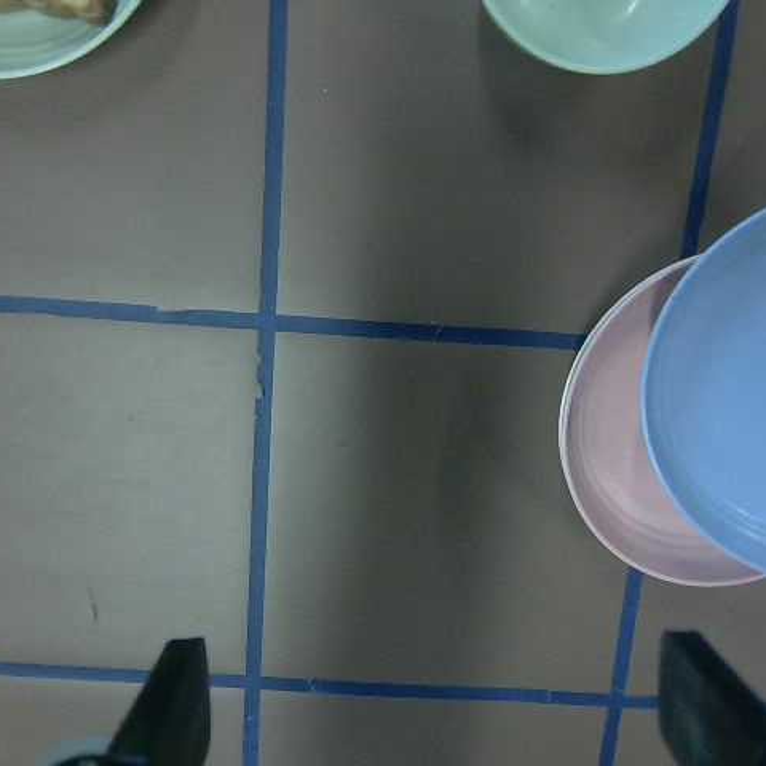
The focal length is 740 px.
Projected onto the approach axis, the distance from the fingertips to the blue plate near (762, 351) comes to 283 millimetres.
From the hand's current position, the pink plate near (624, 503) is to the right.
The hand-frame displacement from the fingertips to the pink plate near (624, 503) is 144 millimetres right, 46 millimetres down and 291 millimetres forward.
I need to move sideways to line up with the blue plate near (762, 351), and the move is 219 millimetres right.
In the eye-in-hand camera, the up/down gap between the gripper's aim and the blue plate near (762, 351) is 48 millimetres up.
